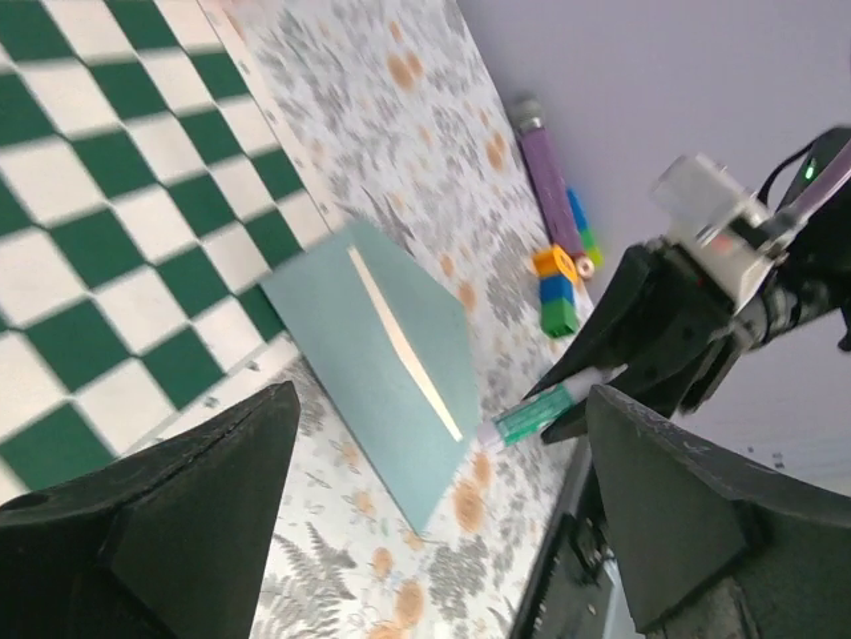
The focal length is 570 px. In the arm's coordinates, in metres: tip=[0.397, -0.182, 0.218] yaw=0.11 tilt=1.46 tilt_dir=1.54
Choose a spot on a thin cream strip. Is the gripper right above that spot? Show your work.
Thin cream strip: at (404, 349)
Spot straight below the gripper: (98, 504)
Gap right in the picture ≈ 0.198 m
Gap up in the picture ≈ 0.160 m
Picture right, in the arm's axes = (cos(yaw), sin(yaw)) = (cos(0.11), sin(0.11)) = (0.994, 0.110)
Picture up, in the arm's axes = (-sin(yaw), cos(yaw)) = (-0.110, 0.994)
Move = gap right · picture right + gap up · picture up = 0.198 · (0.994, 0.110) + 0.160 · (-0.110, 0.994) = (0.179, 0.181) m
Target = tip + move = (0.397, -0.182) + (0.179, 0.181) = (0.576, -0.001) m
Distance to move = √(0.179² + 0.181²) = 0.255 m
Lined up (within 0.02 m)? 0.255 ≥ 0.02, so no
